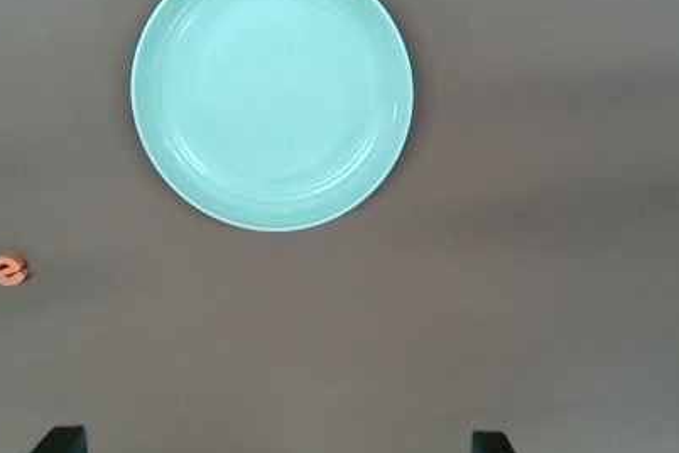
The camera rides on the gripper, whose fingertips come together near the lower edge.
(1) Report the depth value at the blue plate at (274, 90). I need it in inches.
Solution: 18.9
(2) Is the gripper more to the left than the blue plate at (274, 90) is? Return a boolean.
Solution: false
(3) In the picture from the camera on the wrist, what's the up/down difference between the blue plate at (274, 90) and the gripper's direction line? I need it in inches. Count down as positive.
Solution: -4.2
